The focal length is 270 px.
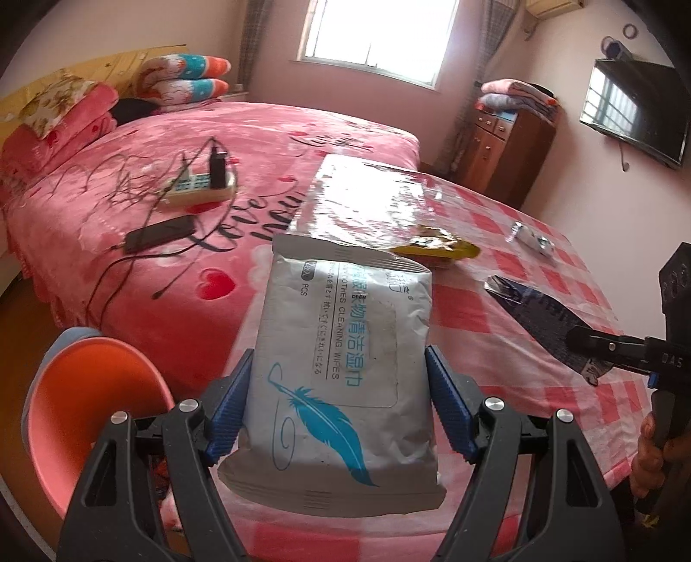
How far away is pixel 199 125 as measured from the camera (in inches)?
35.53

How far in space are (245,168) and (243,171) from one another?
24 millimetres

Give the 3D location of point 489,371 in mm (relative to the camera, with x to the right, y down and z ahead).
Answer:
(124, 74, 187)

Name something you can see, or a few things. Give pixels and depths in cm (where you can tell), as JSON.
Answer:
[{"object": "wall television", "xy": [635, 108]}, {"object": "window", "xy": [375, 34]}, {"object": "dark phone", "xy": [159, 233], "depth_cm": 37.3}, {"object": "power strip", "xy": [199, 187], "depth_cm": 46.8}, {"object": "orange bin", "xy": [90, 410]}, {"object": "bed", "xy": [129, 207], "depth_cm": 41.7}]

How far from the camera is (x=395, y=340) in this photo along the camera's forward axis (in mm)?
111

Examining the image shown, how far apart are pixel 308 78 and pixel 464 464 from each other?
2.960 meters

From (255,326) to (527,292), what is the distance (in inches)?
8.14

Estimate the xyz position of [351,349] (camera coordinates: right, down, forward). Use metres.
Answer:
(0.004, 0.028, 0.106)

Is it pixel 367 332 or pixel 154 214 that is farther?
pixel 154 214

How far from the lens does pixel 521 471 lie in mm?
122

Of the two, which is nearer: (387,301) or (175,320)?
(387,301)

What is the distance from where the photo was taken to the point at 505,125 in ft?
4.027

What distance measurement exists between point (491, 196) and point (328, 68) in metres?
1.976

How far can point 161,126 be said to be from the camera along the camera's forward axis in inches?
35.28

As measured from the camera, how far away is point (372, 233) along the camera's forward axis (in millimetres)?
298

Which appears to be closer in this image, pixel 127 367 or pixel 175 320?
pixel 127 367

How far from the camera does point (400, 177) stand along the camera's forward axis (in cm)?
45.8

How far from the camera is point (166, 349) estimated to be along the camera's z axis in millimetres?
275
